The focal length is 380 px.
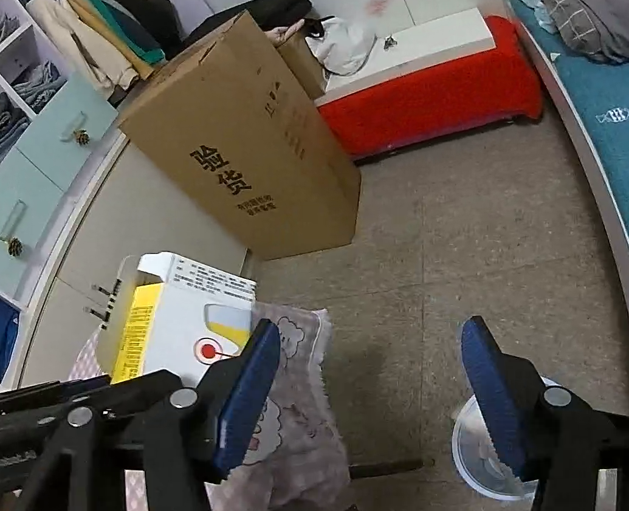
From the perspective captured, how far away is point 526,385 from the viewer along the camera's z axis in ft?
0.252

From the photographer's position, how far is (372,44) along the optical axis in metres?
1.311

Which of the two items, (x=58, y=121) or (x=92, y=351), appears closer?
(x=92, y=351)

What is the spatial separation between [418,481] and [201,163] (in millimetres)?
1121

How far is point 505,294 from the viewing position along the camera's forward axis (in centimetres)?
95.8

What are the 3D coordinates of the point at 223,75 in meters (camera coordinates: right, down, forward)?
(-0.251, -0.460, 0.878)

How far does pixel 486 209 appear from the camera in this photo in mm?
1133

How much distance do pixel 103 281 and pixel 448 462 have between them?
42.15 inches

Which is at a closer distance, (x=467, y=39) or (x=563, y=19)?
(x=563, y=19)

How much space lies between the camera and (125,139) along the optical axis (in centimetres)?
110.4

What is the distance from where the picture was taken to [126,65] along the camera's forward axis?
3.521 ft

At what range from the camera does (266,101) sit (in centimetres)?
102.6

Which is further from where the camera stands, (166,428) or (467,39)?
(467,39)

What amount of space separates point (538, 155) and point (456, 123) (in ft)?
1.082

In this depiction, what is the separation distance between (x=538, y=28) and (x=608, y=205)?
2.185ft

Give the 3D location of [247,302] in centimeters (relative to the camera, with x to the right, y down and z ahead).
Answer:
(-3.8, 2.6, 20.7)

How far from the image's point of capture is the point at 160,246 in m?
1.197

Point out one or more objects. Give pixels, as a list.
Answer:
- small round bin (482, 463)
